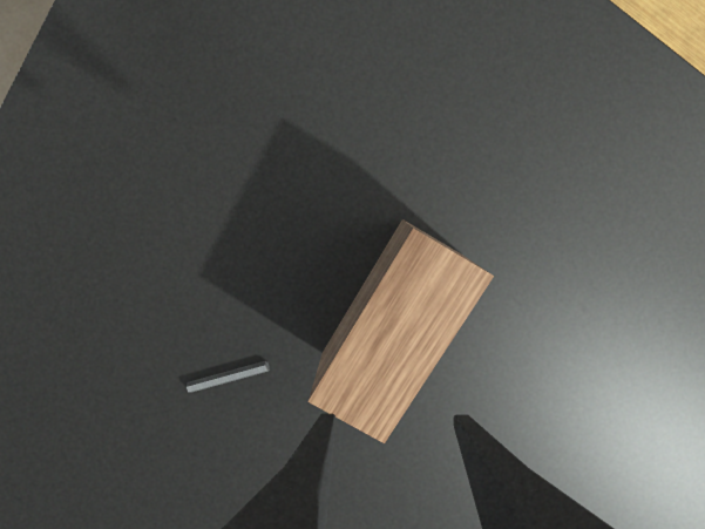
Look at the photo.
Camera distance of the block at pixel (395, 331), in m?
I'd estimate 0.207m.
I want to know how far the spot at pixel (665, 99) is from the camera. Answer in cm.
The spot at pixel (665, 99) sits about 24.6cm away.
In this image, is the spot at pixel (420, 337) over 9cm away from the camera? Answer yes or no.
yes
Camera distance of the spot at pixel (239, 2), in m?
The spot at pixel (239, 2) sits about 0.246m away.
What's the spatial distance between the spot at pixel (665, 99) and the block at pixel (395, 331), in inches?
roughly 8.3in
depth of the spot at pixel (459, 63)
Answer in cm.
24.7cm from the camera.
